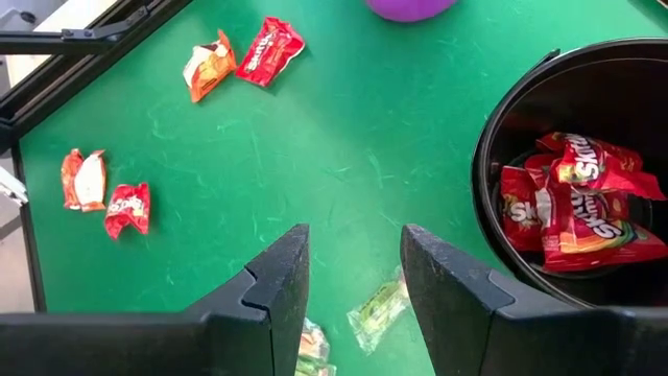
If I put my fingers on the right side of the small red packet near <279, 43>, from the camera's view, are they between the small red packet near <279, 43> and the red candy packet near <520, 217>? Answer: Yes
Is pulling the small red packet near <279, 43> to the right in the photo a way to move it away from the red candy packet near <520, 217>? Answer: No
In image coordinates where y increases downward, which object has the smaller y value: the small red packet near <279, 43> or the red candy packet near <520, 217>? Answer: The small red packet
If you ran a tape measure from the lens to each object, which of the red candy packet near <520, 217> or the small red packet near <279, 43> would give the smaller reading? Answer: The red candy packet
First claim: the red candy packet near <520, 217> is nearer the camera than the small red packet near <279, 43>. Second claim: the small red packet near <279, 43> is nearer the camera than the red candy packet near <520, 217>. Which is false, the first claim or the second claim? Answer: The second claim
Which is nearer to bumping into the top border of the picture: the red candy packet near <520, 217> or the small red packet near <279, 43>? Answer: The small red packet
